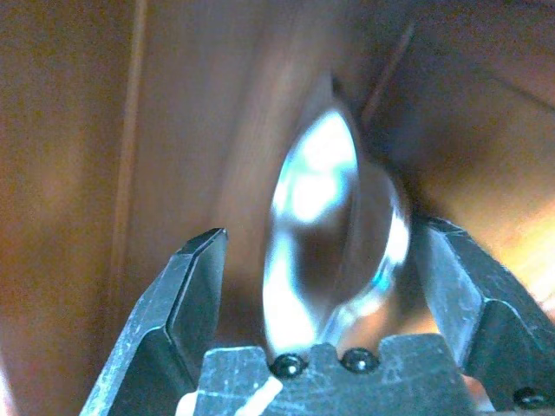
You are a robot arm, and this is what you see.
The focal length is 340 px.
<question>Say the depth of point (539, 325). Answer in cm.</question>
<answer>The z-distance from the camera to point (539, 325) is 6.6 cm.</answer>
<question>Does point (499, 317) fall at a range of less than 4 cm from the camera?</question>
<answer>no</answer>
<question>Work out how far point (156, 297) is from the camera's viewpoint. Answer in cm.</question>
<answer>The distance between the lens and point (156, 297) is 7.9 cm.</answer>
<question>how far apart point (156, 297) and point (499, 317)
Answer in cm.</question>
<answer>The distance of point (156, 297) from point (499, 317) is about 7.5 cm.</answer>
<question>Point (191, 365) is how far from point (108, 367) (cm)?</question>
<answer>The segment joining point (108, 367) and point (191, 365) has a length of 1.9 cm.</answer>
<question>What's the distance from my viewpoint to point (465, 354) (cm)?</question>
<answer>Point (465, 354) sits 8.0 cm from the camera.</answer>
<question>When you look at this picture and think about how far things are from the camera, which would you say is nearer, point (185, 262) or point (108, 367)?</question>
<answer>Measured from the camera, the closer of point (185, 262) and point (108, 367) is point (108, 367).</answer>
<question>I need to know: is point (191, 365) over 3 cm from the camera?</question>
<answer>yes</answer>
